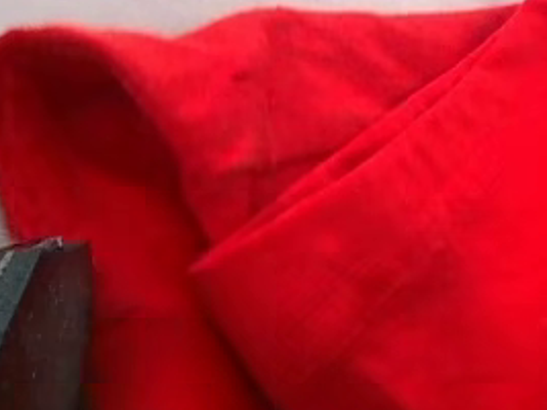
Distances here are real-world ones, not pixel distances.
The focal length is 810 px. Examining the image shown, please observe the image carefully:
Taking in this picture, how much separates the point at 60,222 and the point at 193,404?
2.9 cm

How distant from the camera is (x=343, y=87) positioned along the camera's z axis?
0.414 feet

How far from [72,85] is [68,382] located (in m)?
0.042

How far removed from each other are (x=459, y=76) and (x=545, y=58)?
24 millimetres

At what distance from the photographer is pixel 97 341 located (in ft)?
0.319

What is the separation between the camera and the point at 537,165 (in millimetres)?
133

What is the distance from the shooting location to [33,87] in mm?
111

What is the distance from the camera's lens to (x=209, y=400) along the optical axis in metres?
0.095

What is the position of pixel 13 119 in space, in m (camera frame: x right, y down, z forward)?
(-0.036, -0.012, 0.111)

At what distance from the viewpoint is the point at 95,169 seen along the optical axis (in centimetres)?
10.8

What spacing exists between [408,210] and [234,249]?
0.086 ft

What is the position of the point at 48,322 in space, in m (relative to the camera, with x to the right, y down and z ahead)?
(-0.023, 0.012, 0.082)

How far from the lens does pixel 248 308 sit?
0.316 feet

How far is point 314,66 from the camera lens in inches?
4.89

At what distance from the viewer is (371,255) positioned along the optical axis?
103mm

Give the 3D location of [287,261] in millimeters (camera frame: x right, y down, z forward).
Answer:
(2, 7, 99)
